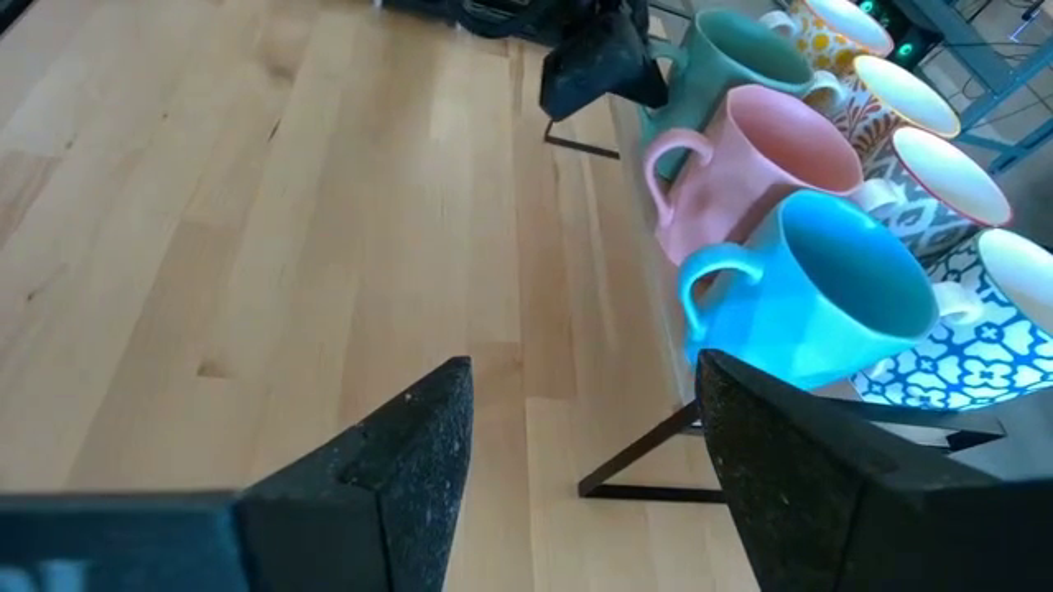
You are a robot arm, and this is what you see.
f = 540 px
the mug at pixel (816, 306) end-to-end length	122mm
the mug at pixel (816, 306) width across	82mm
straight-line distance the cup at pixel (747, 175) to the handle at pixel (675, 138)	43mm
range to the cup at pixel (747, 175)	282mm
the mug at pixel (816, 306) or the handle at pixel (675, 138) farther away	The handle
